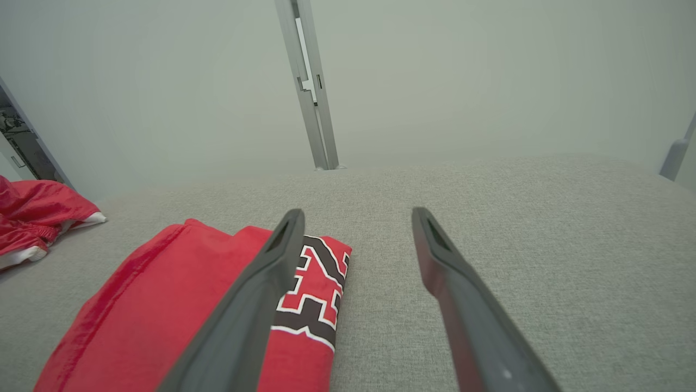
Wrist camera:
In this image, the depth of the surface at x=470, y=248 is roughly 0.26 m.
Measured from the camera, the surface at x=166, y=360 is 0.18 m away.
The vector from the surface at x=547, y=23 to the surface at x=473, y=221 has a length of 0.60 m.
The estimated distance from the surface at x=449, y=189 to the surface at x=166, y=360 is 0.34 m.
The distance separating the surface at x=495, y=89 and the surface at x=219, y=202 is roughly 0.68 m.
